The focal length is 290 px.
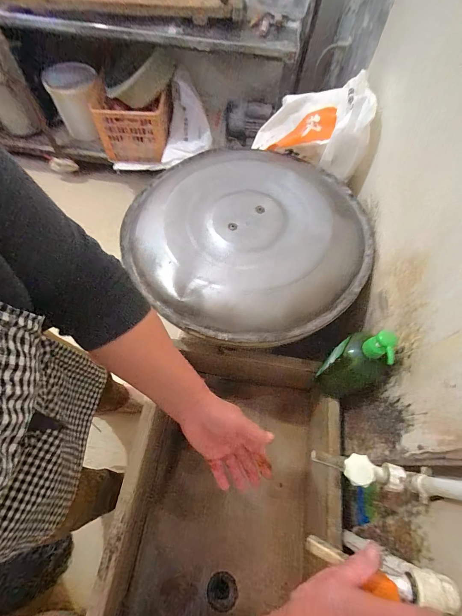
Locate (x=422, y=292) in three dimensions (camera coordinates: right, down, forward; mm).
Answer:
(334, -27, 507)

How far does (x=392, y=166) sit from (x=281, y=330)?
0.578 metres

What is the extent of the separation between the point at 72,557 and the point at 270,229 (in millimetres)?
1206

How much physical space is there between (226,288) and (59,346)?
1.166 feet

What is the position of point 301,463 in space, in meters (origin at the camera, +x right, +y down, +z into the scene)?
(0.198, 0.434, 0.810)

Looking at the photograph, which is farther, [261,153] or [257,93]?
[257,93]

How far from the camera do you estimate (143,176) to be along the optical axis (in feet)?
5.352

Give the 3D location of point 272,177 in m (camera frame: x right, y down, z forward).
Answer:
(0.117, -0.367, 0.815)

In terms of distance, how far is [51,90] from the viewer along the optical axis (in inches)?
62.04

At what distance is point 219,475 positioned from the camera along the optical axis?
40.9cm

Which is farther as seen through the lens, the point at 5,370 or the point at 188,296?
the point at 188,296

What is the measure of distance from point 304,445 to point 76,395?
0.622 m

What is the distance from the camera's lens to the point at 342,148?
32.10 inches

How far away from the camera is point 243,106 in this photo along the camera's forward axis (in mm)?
1674

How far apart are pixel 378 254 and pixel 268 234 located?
275 mm

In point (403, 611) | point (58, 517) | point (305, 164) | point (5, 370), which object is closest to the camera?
point (5, 370)

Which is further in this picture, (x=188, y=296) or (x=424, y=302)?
(x=188, y=296)

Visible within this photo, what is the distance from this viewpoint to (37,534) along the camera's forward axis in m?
0.515

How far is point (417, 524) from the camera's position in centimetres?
42.9

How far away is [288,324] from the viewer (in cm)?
64.0

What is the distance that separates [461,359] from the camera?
15.39 inches

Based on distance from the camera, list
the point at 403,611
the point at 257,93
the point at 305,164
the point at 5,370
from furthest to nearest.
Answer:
1. the point at 257,93
2. the point at 305,164
3. the point at 403,611
4. the point at 5,370

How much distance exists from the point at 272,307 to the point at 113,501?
2.410ft
